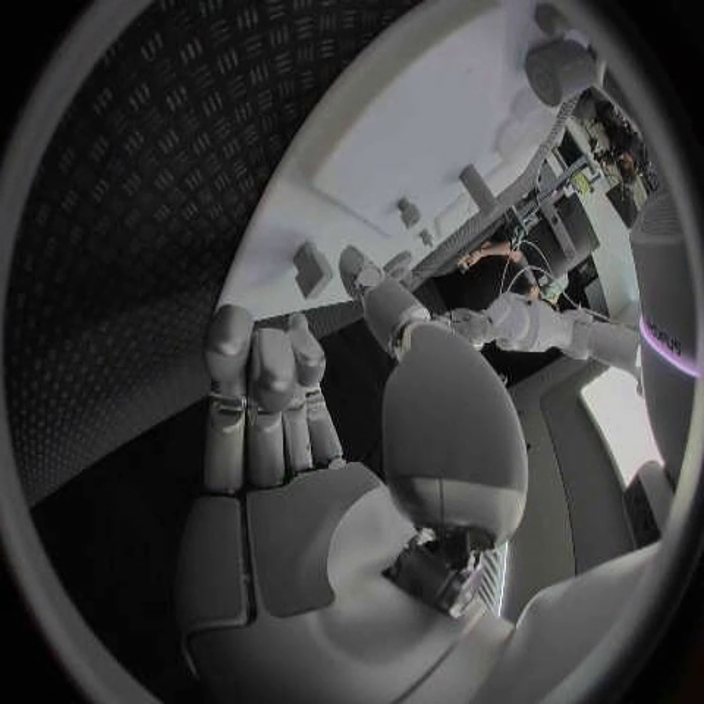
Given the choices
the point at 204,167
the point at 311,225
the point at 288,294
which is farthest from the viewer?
the point at 288,294

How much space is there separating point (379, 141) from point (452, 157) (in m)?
0.07

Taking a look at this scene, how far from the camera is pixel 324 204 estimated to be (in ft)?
0.32

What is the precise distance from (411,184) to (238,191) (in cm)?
9.7

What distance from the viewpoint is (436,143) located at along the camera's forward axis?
0.08m

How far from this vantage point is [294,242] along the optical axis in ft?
0.37

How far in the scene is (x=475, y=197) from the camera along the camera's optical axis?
119 mm

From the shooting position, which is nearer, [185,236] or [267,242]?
[185,236]

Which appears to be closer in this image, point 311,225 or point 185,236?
point 185,236

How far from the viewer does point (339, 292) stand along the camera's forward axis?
0.25m

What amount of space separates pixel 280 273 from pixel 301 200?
0.06 metres

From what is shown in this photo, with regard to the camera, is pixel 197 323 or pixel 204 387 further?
pixel 204 387

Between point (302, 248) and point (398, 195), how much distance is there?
66 mm

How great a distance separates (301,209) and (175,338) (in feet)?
0.36

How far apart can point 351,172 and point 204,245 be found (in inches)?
2.85

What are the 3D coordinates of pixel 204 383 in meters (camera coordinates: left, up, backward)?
(0.173, -0.031, -0.204)

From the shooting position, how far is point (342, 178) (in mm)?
73

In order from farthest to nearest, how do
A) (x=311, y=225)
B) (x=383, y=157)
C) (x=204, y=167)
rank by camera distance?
(x=311, y=225) > (x=383, y=157) > (x=204, y=167)

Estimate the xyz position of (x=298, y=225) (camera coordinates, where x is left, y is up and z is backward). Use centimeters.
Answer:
(2.7, 5.7, -10.1)

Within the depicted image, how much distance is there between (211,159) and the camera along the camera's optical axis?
4.7 centimetres

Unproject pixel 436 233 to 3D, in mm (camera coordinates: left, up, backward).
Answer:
(-146, 153, -282)

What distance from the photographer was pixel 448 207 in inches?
8.06

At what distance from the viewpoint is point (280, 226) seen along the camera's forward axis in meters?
0.09
